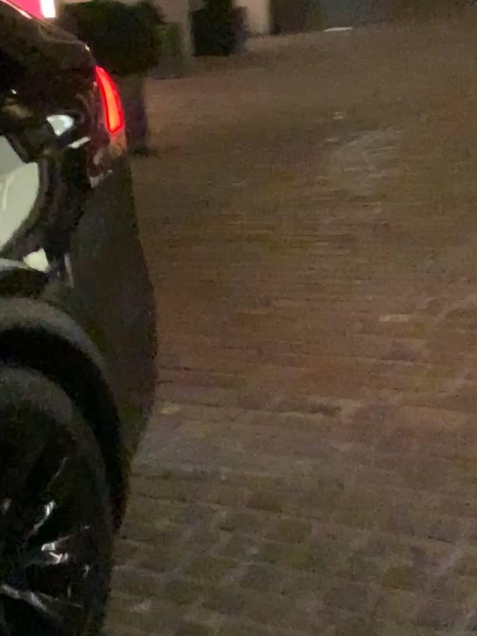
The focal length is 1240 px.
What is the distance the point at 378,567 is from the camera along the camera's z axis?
2725 mm

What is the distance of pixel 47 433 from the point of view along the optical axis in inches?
84.1

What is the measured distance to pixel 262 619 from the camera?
2549 mm

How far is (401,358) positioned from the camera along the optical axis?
4027mm

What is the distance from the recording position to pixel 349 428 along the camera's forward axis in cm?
351

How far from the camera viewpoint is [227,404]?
3781 mm
